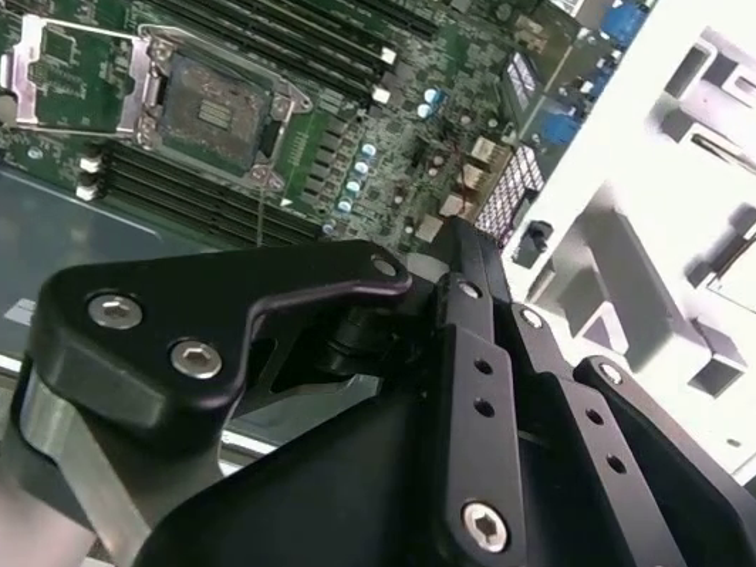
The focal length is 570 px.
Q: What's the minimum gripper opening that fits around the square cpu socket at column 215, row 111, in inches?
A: It's about 2.3 in across.
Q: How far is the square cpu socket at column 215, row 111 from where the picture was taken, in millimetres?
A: The depth is 334 mm.
